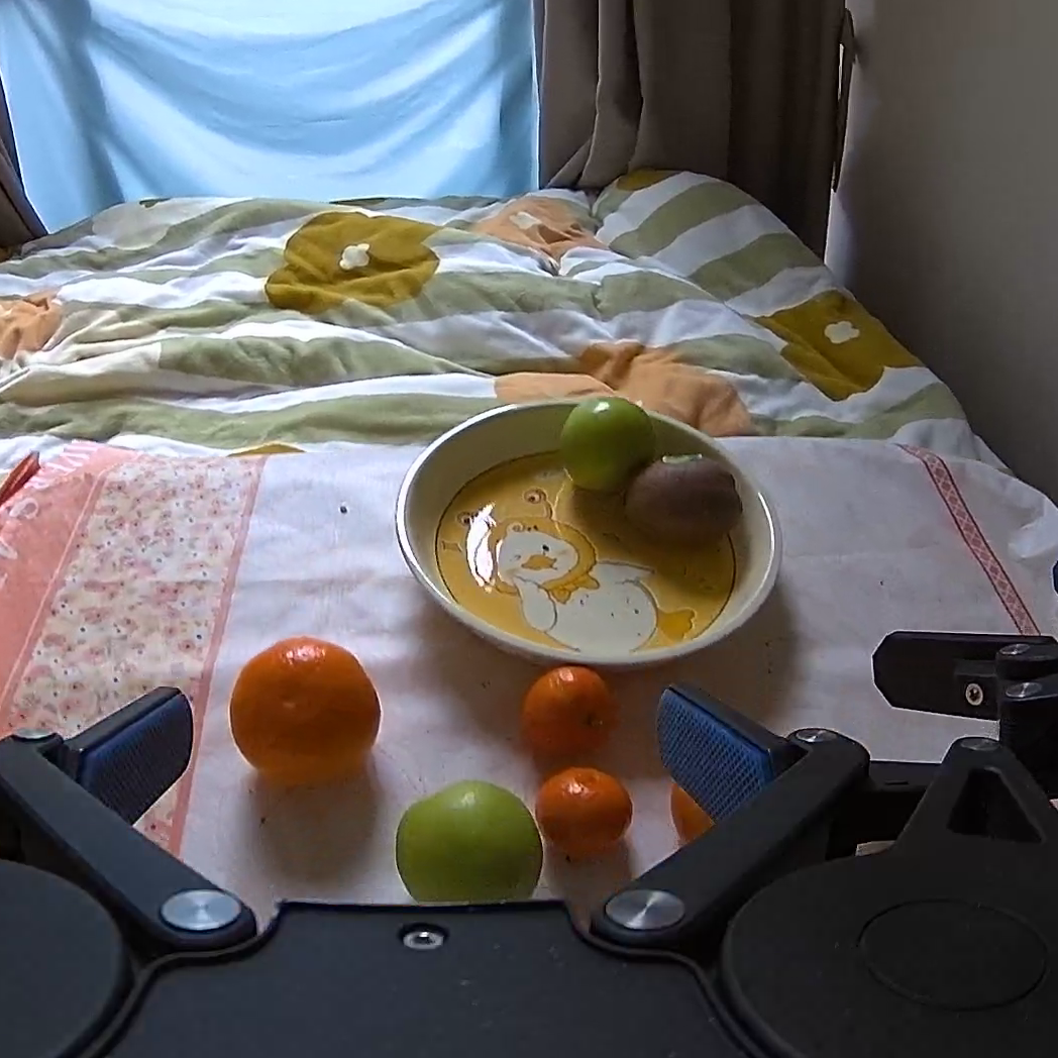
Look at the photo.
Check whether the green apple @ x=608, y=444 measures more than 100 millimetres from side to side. nope
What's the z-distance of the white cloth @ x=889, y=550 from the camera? 39.1 centimetres
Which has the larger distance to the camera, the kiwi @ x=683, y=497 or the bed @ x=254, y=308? the bed
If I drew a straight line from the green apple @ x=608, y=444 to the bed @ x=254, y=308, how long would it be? 75.2 centimetres
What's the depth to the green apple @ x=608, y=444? 40.4 centimetres
